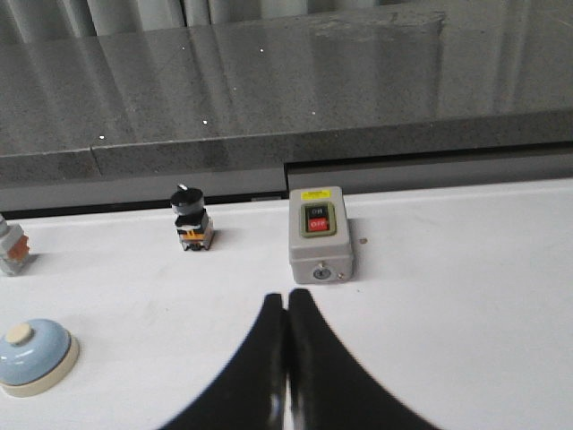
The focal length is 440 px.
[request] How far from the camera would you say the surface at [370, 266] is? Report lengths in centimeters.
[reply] Looks like 44.0 centimeters.
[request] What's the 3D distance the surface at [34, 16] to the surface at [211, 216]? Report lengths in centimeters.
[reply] Around 87.9 centimeters, point to point.
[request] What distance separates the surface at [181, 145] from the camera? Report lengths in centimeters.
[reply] I'd say 50.8 centimeters.
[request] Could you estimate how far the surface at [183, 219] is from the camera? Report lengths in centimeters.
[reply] Estimated at 46.7 centimeters.
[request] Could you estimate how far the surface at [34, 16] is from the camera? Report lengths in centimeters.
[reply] Looks like 107.7 centimeters.
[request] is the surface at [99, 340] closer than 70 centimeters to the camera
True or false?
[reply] true
